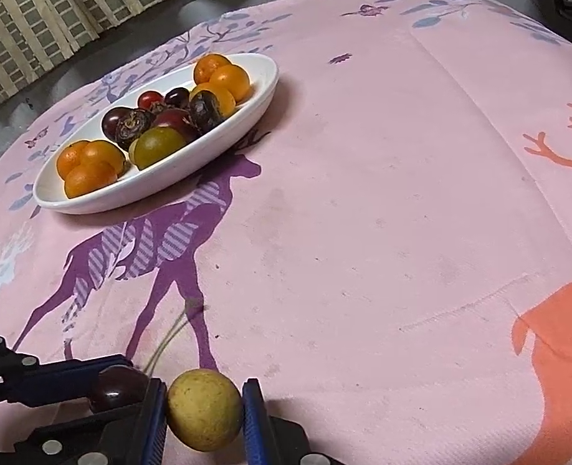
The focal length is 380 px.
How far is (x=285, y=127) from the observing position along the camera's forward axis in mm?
280

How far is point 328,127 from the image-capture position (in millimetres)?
260

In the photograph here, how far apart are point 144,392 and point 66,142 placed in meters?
0.352

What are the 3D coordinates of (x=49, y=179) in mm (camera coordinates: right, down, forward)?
(-231, -62, 329)

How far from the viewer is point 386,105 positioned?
10.13 inches

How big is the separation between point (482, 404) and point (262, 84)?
1.033 ft

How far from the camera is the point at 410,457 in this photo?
10.1 centimetres

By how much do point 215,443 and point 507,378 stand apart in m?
0.099

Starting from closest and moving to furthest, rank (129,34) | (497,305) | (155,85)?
(497,305), (155,85), (129,34)

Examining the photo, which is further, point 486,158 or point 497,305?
point 486,158

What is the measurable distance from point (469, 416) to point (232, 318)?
110mm

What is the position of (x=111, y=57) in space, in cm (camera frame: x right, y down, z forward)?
(-53.6, -60.8, 109.0)

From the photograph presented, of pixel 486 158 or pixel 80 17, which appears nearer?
pixel 486 158

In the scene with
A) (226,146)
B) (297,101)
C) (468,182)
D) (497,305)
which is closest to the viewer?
(497,305)

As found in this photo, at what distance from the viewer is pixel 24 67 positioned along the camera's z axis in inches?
39.74

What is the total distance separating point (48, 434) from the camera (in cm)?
9.9

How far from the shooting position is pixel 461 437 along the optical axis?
100 mm

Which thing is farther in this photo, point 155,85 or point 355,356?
point 155,85

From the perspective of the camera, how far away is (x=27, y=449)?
89mm

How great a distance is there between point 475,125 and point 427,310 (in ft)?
0.440

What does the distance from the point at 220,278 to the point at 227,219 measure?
4.5 cm

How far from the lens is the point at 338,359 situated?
5.36 inches

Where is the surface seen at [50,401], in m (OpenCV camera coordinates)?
(-0.102, 0.072, 0.132)
